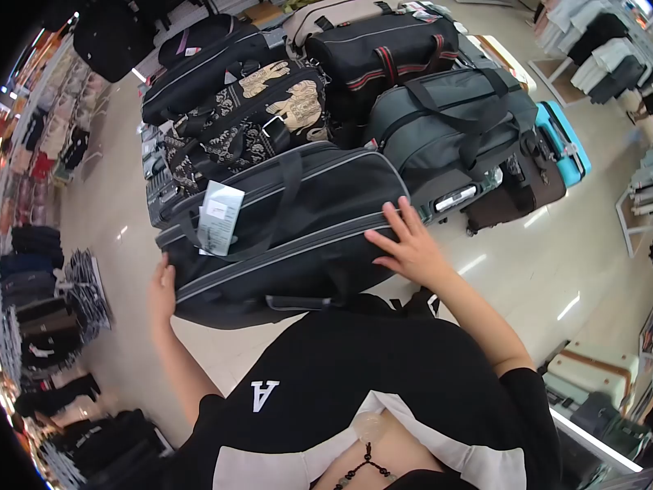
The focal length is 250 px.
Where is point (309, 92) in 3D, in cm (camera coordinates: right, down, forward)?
(-4.2, -30.5, 43.4)

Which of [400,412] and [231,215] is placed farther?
[231,215]

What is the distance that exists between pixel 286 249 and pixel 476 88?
1.716 feet

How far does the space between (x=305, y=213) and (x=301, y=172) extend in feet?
0.266

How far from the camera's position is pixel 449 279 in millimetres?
355

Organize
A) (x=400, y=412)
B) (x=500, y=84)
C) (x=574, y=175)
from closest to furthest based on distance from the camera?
(x=400, y=412) < (x=500, y=84) < (x=574, y=175)

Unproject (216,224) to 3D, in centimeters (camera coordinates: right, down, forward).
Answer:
(-18.7, -3.5, 39.5)

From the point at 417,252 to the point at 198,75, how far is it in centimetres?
75.8

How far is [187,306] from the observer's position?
39.1 cm

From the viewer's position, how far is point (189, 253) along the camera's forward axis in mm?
435

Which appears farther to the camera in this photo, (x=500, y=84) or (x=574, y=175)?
(x=574, y=175)

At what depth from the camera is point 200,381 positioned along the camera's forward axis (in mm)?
335

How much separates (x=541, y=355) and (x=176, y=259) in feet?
6.730

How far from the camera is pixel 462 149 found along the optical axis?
0.402 m

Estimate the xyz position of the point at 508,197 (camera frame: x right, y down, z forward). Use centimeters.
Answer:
(66.6, -18.1, 73.2)

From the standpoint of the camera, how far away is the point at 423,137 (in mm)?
399

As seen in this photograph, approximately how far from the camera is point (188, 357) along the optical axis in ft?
1.159

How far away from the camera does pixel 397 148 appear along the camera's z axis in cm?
42.4

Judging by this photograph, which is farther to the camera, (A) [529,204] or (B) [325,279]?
(A) [529,204]

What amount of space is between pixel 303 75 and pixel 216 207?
1.033 ft

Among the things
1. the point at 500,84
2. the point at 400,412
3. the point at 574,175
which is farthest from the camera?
the point at 574,175

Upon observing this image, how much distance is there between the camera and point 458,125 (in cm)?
40.2

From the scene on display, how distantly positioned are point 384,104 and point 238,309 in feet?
1.587
